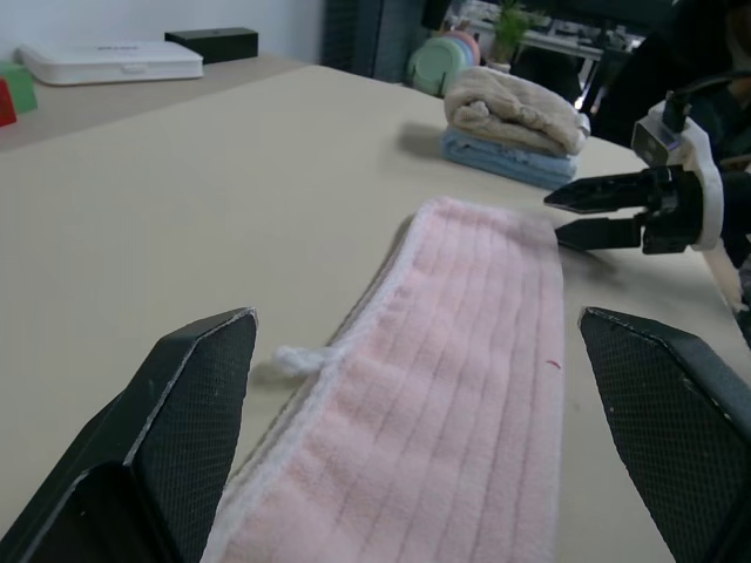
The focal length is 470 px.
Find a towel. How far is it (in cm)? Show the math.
Location: (496, 106)
Endpoints: (449, 90), (587, 136)
Apparent size = sqrt((587 - 449)^2 + (136 - 90)^2) = 145 px
True size ≈ 15.7 cm
Depth = focal length * true size / apparent size = 470 * 15.7 / 145 = 50.9 cm
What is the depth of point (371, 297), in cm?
28.6
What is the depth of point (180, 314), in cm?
24.5
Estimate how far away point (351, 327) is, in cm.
25.7
